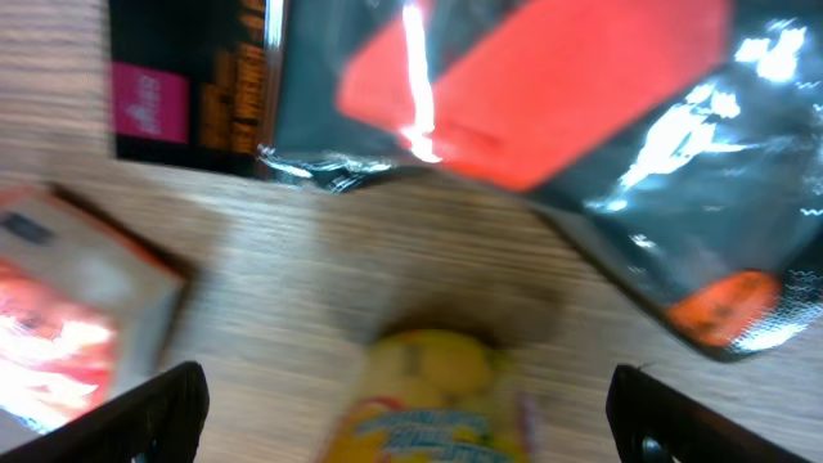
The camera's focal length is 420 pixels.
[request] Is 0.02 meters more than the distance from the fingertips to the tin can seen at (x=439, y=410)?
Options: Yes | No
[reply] Yes
